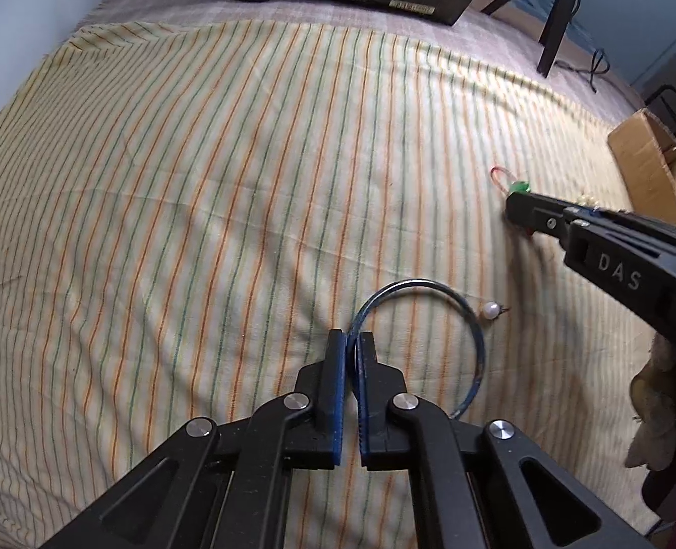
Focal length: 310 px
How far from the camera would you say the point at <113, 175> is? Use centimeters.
12.9 cm.

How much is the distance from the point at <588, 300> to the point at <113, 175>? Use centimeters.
29.8 cm.

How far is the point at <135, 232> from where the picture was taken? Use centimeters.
12.5 cm.

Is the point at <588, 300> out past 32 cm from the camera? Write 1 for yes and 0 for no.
0

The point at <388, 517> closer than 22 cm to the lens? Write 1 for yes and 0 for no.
1

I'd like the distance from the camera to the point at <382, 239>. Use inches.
5.8 in.

